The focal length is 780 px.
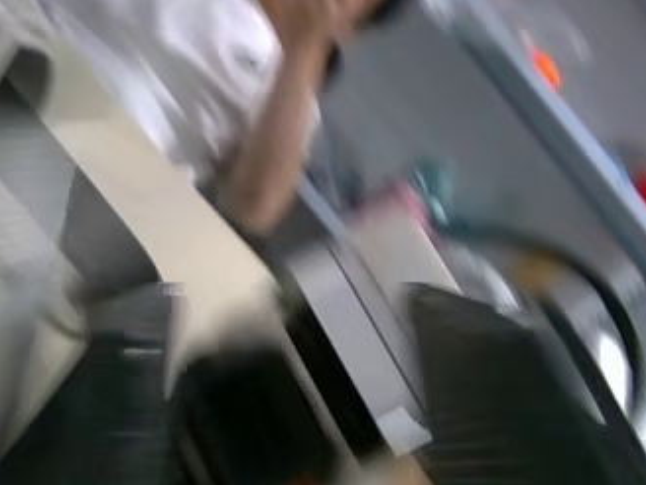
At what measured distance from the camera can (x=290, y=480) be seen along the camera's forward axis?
182 mm

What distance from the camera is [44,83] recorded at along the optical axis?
1.130 feet

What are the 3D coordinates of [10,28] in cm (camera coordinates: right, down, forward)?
(-12.2, -8.4, 28.9)

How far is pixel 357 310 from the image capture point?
170mm

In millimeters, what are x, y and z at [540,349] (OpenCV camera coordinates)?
(22, 11, 82)

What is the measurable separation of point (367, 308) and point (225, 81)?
0.93 meters

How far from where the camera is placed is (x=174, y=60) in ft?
3.36

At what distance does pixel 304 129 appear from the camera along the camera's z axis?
1053mm

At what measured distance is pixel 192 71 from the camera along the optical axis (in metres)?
1.03

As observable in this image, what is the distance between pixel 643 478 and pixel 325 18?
961 mm

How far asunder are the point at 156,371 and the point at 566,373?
41 mm

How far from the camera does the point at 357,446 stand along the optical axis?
7.06 inches

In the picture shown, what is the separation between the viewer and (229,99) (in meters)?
1.07

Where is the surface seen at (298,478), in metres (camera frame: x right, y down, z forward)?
(-0.006, 0.055, 0.183)

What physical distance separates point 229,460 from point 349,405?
0.03 meters

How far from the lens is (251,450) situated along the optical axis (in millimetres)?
183
